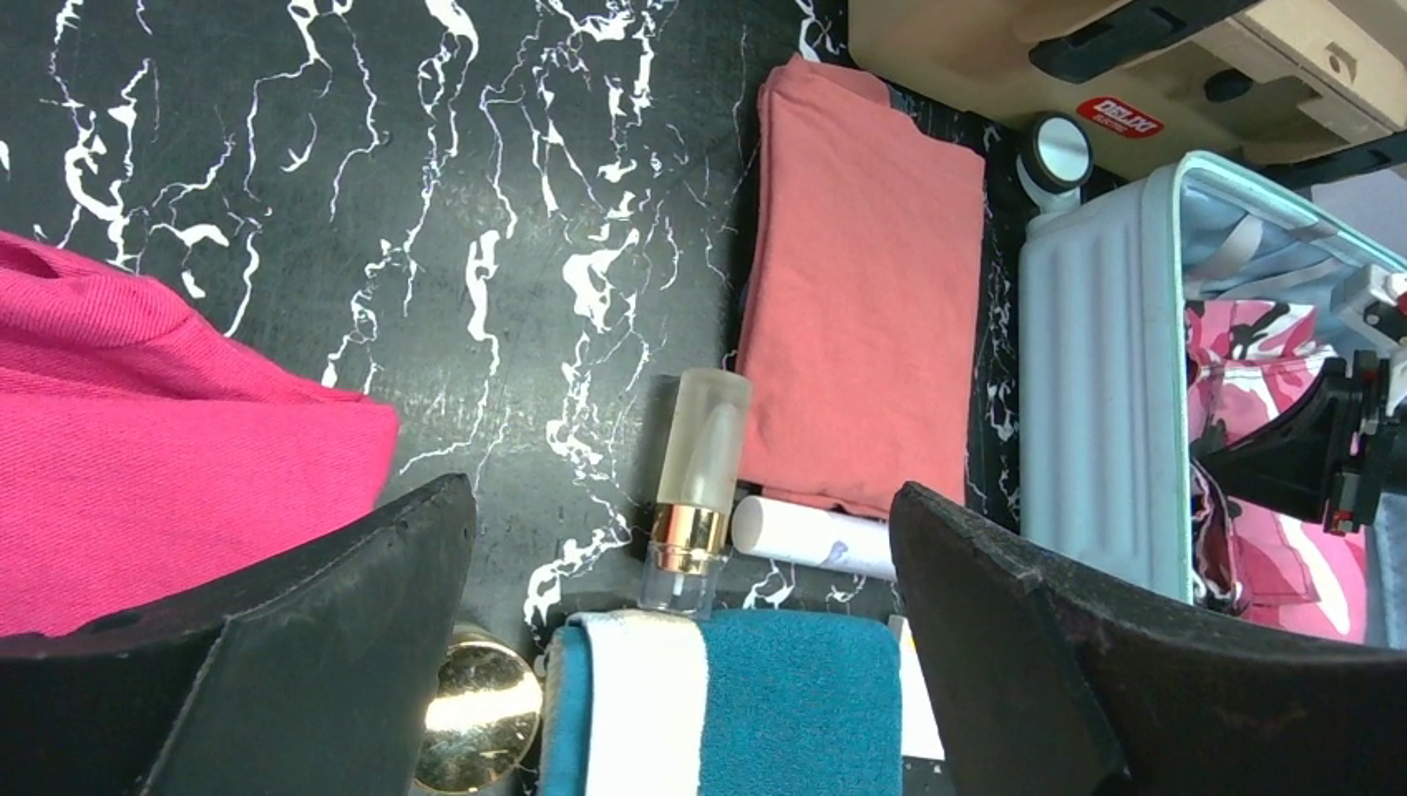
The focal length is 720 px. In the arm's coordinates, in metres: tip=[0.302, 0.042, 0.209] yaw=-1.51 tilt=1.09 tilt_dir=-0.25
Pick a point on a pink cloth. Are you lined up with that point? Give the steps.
Pink cloth: pixel (861, 291)
Where the gripper would land, going straight down: (462, 495)
Offset right in the picture: about 0.216 m
Offset up in the picture: about 0.118 m
Picture right, in the arm's axes = (cos(yaw), sin(yaw)) = (cos(-1.51), sin(-1.51)) = (0.061, -0.998)
Picture up, in the arm's axes = (-sin(yaw), cos(yaw)) = (0.998, 0.061)
Move = offset right * picture right + offset up * picture up = 0.216 * (0.061, -0.998) + 0.118 * (0.998, 0.061) = (0.131, -0.208) m
Target = tip + move = (0.302, 0.042) + (0.131, -0.208) = (0.433, -0.166) m
Distance to move = sqrt(0.131^2 + (-0.208)^2) = 0.246 m
Lined up (within 0.02 m)? 0.246 >= 0.02, so no
